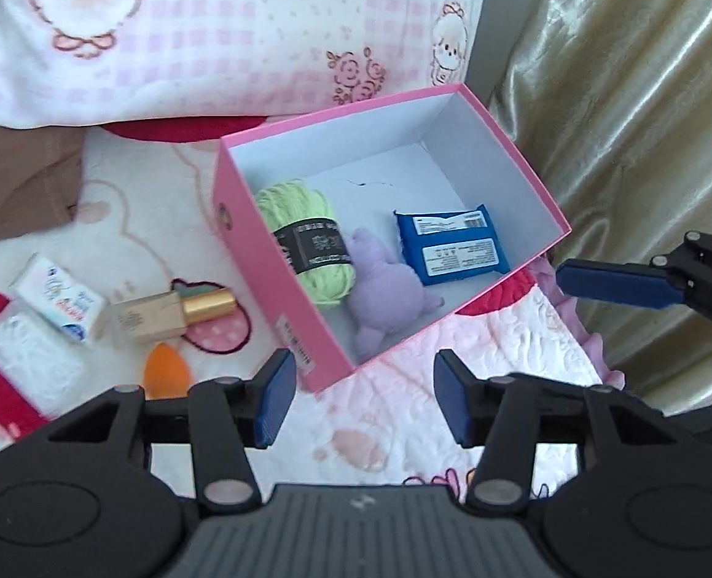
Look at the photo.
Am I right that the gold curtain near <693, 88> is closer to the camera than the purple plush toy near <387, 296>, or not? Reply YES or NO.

NO

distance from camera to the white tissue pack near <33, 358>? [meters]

0.291

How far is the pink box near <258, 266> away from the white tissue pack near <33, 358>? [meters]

0.201

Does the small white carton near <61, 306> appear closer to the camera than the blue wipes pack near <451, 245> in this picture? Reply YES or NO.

YES

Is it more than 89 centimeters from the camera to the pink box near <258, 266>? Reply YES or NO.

NO

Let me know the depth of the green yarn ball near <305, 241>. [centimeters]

35.9

